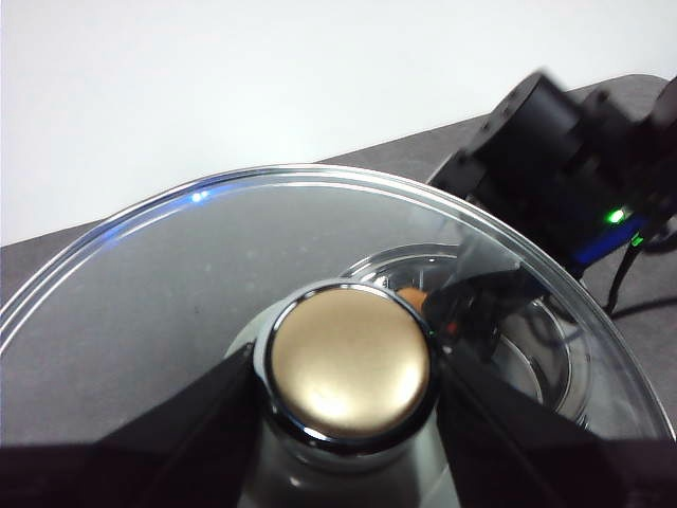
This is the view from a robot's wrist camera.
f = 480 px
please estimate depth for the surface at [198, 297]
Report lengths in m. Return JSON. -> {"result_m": 0.206}
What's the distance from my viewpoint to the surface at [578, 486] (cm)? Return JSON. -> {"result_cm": 6.1}
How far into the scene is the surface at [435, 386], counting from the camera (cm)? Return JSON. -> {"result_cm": 10.8}
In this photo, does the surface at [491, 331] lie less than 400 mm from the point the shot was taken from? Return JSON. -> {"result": true}
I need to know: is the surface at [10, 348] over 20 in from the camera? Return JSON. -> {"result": false}
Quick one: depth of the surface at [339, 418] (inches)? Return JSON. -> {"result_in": 3.8}
